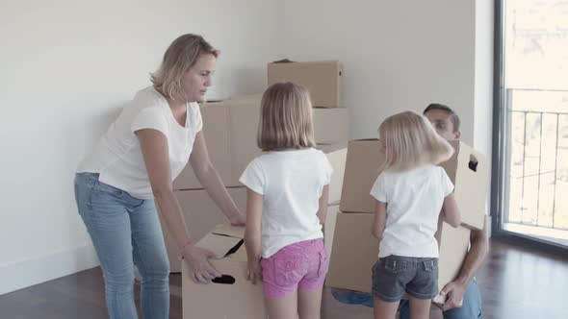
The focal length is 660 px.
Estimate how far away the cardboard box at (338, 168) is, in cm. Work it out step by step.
Endpoints: (332, 143), (336, 204)
True span ~ 26.3 cm
Apparent span = sqrt((336 - 332)**2 + (204 - 143)**2) = 61 px
Depth = focal length * true span / apparent span = 660 * 26.3 / 61 = 284.6 cm
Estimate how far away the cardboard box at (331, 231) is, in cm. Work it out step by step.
Endpoints: (338, 204), (328, 258)
True span ~ 24.2 cm
Apparent span = sqrt((338 - 328)**2 + (258 - 204)**2) = 55 px
Depth = focal length * true span / apparent span = 660 * 24.2 / 55 = 290.4 cm
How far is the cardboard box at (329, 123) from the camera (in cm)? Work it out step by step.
Endpoints: (331, 107), (331, 144)
True span ~ 21.7 cm
Apparent span = 144 - 107 = 37 px
Depth = focal length * true span / apparent span = 660 * 21.7 / 37 = 387.1 cm
